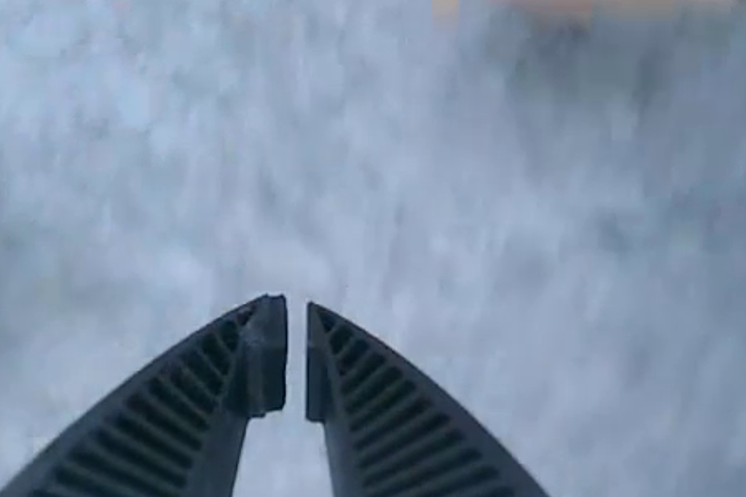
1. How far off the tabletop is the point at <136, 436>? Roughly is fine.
0.13 metres
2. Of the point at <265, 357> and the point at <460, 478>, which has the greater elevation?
the point at <460, 478>
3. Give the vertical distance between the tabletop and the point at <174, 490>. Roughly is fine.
0.14 metres
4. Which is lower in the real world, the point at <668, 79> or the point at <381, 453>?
the point at <668, 79>
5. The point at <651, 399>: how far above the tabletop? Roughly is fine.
0.00 metres
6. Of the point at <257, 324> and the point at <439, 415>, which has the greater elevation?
the point at <439, 415>
